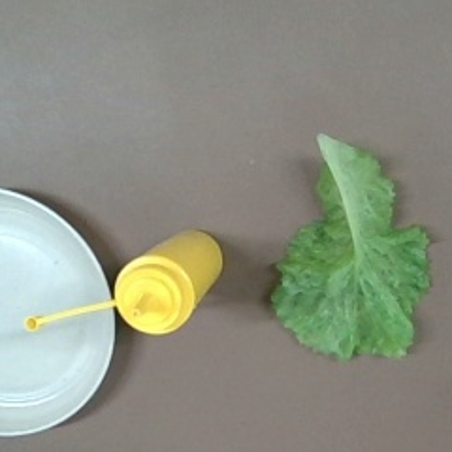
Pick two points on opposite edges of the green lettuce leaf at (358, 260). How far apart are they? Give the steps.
Real size ≈ 13.8 cm
Edge pixels: (329, 353), (385, 177)
Size in the image = √((385 − 329)² + (353 − 177)²) = 185 px
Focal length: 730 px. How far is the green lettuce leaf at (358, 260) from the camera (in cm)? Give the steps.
Distance from the camera = focal length × real size ÷ size in the image = 730 × 13.8 ÷ 185 = 54.5 cm
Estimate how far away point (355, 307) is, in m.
0.549
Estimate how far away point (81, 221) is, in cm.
56.3
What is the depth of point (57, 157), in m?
0.553
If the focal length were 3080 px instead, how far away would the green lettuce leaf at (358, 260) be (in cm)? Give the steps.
Distance from the camera = focal length × real size ÷ size in the image = 3080 × 13.8 ÷ 185 = 229.8 cm
